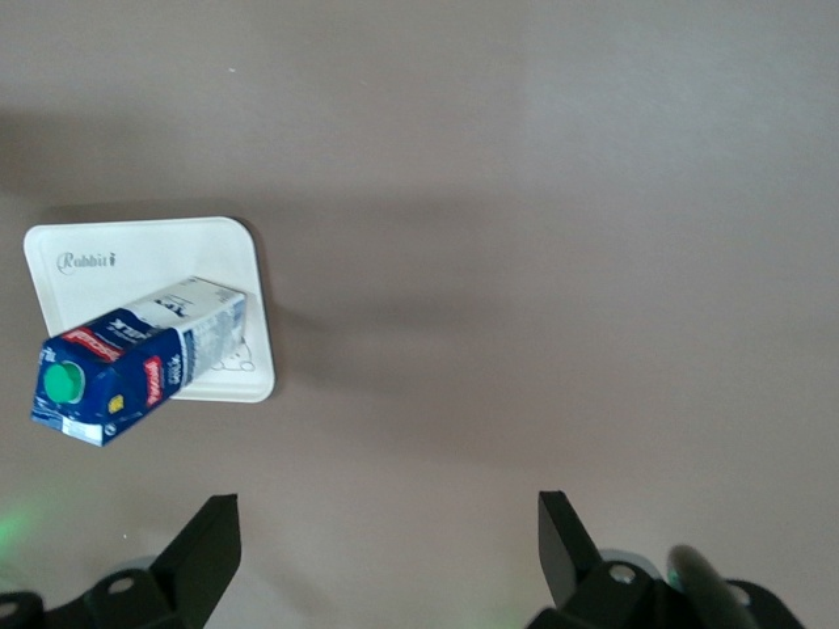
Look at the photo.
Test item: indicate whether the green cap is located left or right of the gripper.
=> left
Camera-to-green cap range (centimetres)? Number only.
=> 39.2
